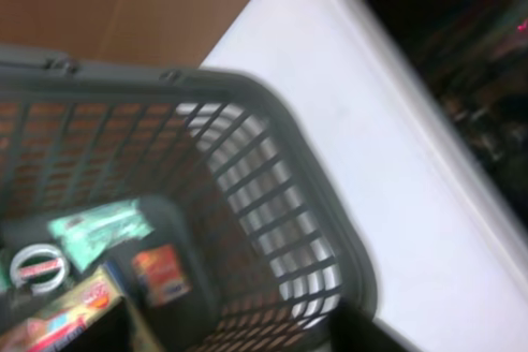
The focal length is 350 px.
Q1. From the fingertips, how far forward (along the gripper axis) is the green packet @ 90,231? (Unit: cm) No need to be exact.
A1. Roughly 31 centimeters.

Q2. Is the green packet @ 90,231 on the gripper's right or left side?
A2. I'm going with left.

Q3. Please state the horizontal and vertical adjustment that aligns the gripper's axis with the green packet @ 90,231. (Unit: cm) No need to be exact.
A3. It's 18 centimeters to the left and 17 centimeters down in the gripper's frame.

